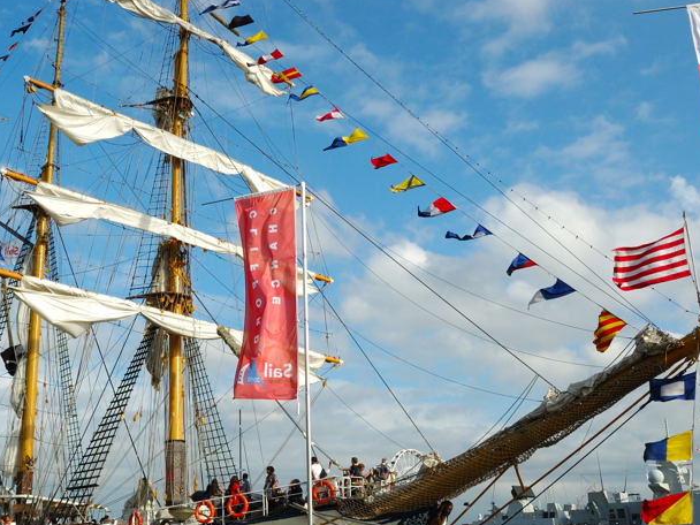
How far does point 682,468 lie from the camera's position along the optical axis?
2103cm

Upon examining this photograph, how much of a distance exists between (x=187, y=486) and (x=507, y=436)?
40.2 ft

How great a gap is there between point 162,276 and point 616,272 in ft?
60.1

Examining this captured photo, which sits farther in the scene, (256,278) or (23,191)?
(23,191)

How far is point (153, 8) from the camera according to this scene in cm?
3030

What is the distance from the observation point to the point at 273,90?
3051 centimetres

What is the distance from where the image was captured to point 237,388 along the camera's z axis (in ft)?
37.8

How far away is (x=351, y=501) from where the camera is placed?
1689 centimetres

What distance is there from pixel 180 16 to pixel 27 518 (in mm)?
19330

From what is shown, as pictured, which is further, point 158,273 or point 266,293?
point 158,273

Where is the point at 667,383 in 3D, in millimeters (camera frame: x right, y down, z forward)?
(5108, 1965, 13368)

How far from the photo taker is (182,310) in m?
27.4

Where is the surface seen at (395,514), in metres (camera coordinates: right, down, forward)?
(0.93, 5.25, 16.95)

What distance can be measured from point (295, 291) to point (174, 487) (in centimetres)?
1383

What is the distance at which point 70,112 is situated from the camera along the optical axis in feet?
90.6

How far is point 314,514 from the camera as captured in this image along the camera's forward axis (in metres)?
17.2

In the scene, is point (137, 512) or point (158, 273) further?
point (158, 273)

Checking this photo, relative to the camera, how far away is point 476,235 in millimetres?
16613

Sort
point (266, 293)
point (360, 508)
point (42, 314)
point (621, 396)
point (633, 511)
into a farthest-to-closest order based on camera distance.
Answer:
point (633, 511)
point (42, 314)
point (360, 508)
point (621, 396)
point (266, 293)

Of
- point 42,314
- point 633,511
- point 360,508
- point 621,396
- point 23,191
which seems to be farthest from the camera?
point 633,511

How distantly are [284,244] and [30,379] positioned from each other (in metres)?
23.2

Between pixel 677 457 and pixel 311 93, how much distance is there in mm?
12297

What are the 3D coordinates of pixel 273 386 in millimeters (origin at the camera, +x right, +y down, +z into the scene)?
(-1096, 1760, 11467)
